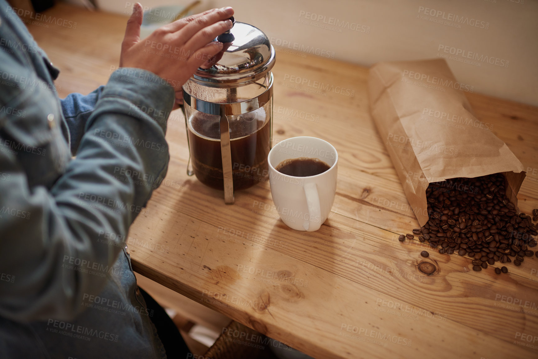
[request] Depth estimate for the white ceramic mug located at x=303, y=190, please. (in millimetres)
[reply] 504 millimetres
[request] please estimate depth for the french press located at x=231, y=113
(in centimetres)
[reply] 51.4 centimetres
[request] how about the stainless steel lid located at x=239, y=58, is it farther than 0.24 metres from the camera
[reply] yes
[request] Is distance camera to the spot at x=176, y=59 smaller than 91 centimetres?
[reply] yes
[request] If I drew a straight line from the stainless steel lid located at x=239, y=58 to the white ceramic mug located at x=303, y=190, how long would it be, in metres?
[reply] 0.152 metres
